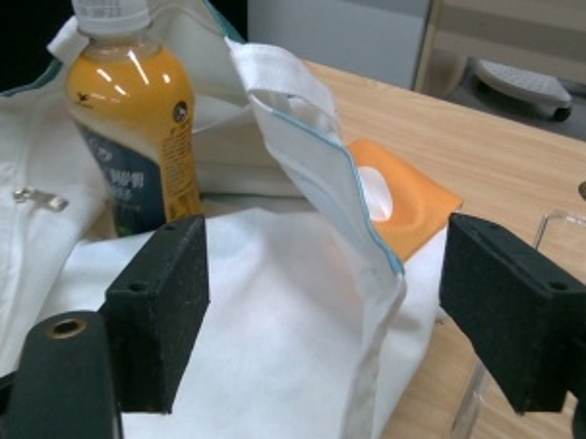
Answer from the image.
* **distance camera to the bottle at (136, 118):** 0.190 m
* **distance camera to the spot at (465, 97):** 1.806 m
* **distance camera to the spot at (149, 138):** 0.198 m
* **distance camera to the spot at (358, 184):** 0.169 m
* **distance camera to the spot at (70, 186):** 0.268 m
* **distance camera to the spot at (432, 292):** 0.208 m
